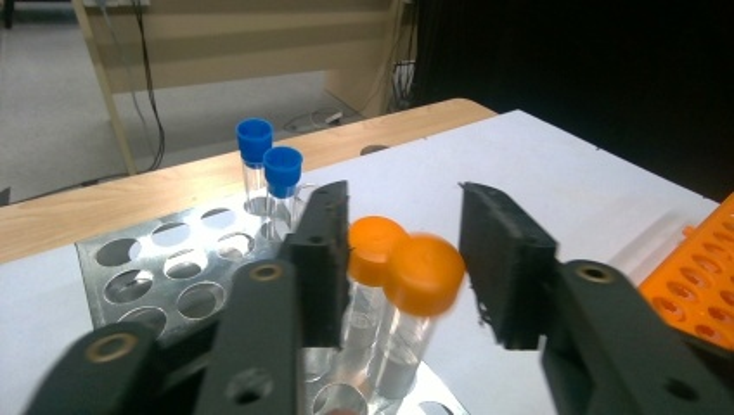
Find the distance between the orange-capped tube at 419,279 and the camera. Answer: 10.2 cm
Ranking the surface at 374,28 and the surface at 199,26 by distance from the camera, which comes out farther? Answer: The surface at 374,28
